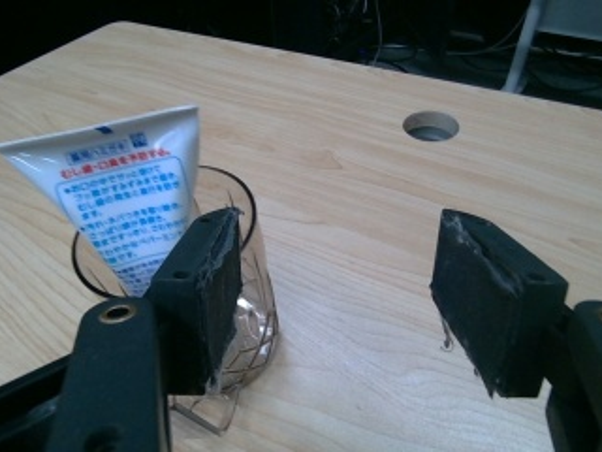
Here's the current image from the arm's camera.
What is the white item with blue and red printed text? a toothpaste tube
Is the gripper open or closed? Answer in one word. open
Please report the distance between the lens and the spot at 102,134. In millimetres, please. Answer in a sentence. Measured from the camera, the spot at 102,134 is 129 millimetres away.
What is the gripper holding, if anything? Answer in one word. nothing
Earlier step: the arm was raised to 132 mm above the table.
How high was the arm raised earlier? 132 mm
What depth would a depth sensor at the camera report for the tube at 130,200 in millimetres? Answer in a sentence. Measured from the camera, the tube at 130,200 is 139 millimetres away.
